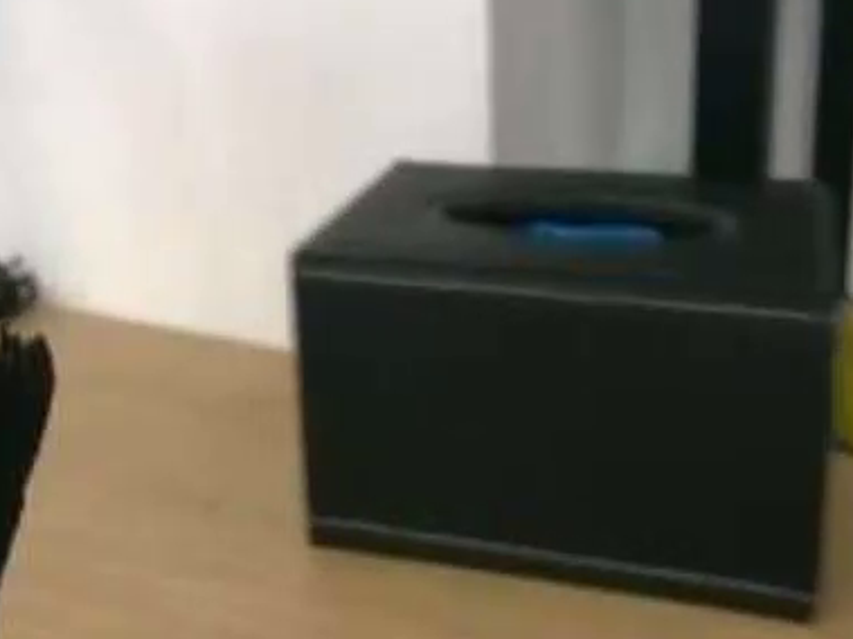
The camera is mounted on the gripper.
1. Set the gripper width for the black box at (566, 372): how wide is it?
0.198 m
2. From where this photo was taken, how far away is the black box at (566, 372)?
0.399 m
